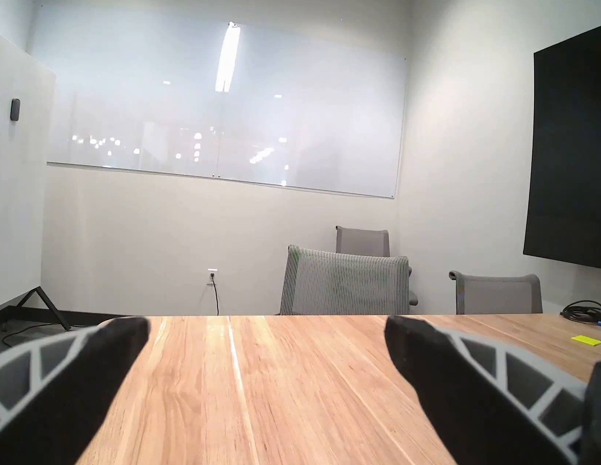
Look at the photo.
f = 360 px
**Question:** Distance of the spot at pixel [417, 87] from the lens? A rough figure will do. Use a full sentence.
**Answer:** From the look of it, the spot at pixel [417, 87] is 9 feet from the camera.

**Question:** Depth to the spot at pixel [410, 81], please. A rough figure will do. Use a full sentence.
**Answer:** Relative to the camera, the spot at pixel [410, 81] sits at a depth of 10 feet.

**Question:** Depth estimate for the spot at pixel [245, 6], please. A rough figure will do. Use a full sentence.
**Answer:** The estimated depth of the spot at pixel [245, 6] from the camera is 9 feet.

